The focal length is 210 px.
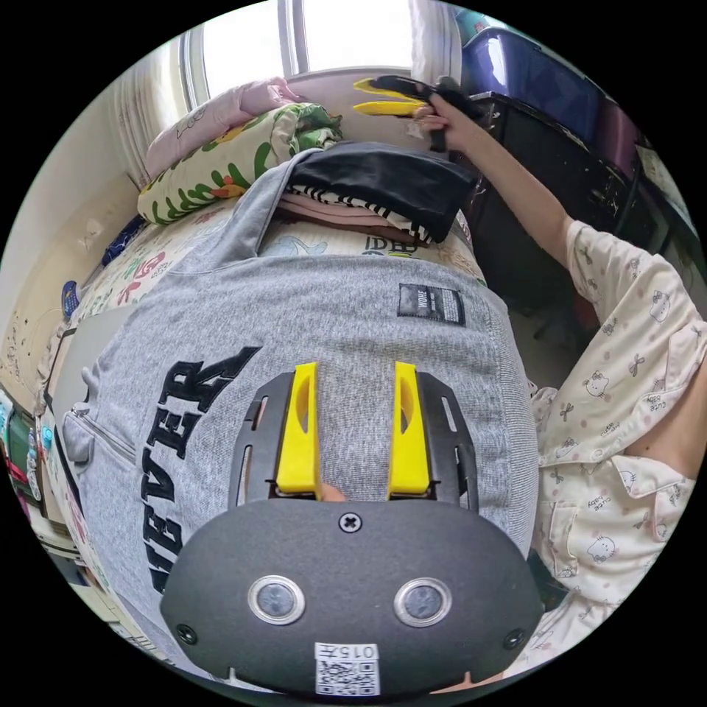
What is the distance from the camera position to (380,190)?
1.245 feet

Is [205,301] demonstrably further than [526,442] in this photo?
Yes

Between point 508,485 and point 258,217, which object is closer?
point 508,485

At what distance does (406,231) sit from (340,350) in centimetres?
33.5

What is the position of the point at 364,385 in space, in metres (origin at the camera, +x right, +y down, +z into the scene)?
(0.010, 0.033, 0.285)

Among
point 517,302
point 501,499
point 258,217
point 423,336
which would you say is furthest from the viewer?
point 517,302

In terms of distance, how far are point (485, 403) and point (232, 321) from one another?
0.450m

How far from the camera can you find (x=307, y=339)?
32.2cm

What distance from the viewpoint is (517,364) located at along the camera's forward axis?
0.937 feet

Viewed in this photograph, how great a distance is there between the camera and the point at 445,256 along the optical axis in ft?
1.395

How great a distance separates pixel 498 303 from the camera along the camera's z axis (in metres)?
0.354

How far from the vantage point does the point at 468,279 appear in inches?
14.55

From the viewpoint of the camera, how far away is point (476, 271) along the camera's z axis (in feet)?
1.376

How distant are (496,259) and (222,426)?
1.426m

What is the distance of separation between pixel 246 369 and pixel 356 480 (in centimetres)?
23.3

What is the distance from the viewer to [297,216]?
523 mm

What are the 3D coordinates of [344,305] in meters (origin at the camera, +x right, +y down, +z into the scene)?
(-0.021, -0.094, 0.343)

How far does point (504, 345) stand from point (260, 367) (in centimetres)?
40.4

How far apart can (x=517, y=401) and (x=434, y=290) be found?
236 mm

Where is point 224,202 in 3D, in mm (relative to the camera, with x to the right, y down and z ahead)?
(-735, -880, 803)

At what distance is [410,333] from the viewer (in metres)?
0.312

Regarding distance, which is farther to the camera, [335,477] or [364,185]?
[364,185]

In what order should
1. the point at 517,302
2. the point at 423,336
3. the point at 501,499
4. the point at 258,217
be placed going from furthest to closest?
the point at 517,302, the point at 258,217, the point at 423,336, the point at 501,499
